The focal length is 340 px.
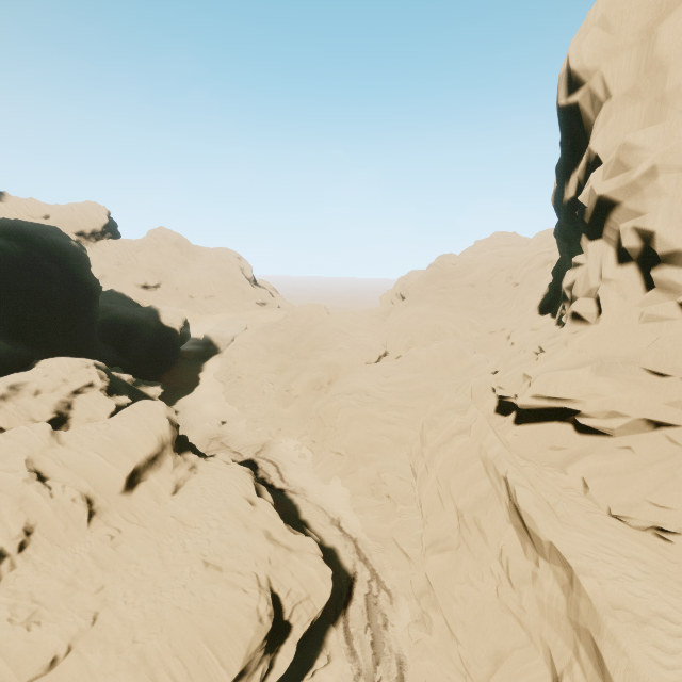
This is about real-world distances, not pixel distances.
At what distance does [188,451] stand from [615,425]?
29.0 m

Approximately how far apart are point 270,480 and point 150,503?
16.3 m

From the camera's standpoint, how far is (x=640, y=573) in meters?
8.23

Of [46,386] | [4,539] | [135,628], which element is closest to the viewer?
[135,628]

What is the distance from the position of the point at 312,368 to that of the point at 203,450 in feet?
56.0

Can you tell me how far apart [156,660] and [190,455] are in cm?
1533

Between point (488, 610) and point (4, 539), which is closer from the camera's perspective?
point (488, 610)

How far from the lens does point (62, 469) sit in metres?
21.7

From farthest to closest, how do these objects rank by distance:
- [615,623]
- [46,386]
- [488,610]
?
[46,386]
[488,610]
[615,623]

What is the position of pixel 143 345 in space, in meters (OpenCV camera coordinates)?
(-35.87, 0.87, 61.88)

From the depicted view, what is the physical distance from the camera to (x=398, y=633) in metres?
22.2

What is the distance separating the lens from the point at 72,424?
1393 inches

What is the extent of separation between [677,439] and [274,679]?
2098cm

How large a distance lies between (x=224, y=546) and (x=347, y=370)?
2566 centimetres

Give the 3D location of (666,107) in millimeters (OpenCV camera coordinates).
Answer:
(8876, -6377, 9297)

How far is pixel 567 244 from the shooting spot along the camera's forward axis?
16.6 meters

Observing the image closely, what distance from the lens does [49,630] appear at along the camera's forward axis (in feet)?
46.7

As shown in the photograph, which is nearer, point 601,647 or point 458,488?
point 601,647

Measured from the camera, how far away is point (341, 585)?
82.7 ft

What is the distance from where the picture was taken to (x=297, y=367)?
4688cm

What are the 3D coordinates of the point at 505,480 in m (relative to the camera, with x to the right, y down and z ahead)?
(5.39, 4.55, 11.16)

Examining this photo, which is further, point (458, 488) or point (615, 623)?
point (458, 488)

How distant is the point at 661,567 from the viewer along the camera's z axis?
8.77m
